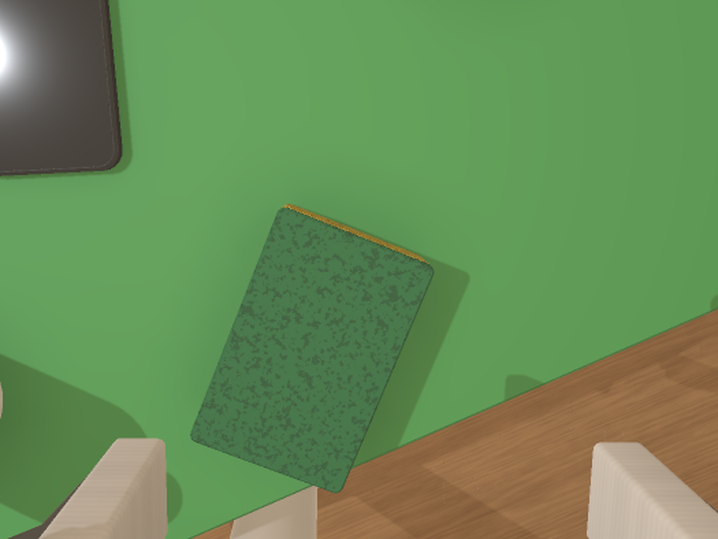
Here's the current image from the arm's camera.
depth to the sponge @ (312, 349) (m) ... 0.26
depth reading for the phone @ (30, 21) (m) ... 0.25
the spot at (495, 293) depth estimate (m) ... 0.29
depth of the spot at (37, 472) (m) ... 0.29
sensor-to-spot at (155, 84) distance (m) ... 0.27
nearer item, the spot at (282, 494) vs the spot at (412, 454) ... spot at (282, 494)
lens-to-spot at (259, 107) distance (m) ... 0.27
